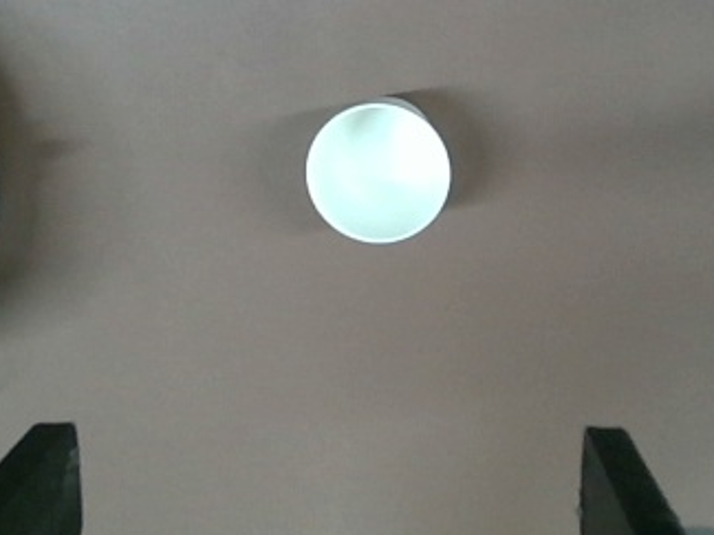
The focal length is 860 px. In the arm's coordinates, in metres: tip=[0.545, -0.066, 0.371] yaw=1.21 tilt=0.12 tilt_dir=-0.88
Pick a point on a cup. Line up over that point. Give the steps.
Cup: at (380, 161)
Where the gripper would land: (401, 145)
Gap right in the picture: about -0.013 m
Gap up in the picture: about -0.009 m
Picture right, in the arm's axes = (cos(yaw), sin(yaw)) = (cos(1.21), sin(1.21)) = (0.353, 0.936)
Picture up, in the arm's axes = (-sin(yaw), cos(yaw)) = (-0.936, 0.353)
Move = gap right * picture right + gap up * picture up = -0.013 * (0.353, 0.936) + (-0.009) * (-0.936, 0.353) = (0.004, -0.015) m
Goal = tip + move = (0.545, -0.066) + (0.004, -0.015) = (0.549, -0.081) m
Length of the move = sqrt(0.004^2 + (-0.015)^2) = 0.016 m
Lined up already (within 0.02 m)? 0.016 < 0.02, so yes
